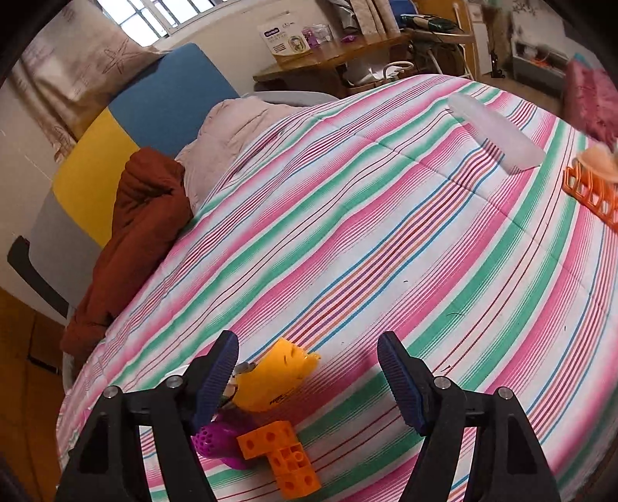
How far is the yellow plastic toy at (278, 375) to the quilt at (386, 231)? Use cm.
14.2 cm

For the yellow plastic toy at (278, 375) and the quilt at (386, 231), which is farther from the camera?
the quilt

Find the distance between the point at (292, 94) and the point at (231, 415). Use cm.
65.1 cm

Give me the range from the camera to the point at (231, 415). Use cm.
16.9 cm

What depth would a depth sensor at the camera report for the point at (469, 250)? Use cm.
15.4 cm

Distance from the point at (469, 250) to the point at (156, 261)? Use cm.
38.4 cm

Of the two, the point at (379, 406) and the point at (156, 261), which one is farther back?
the point at (156, 261)

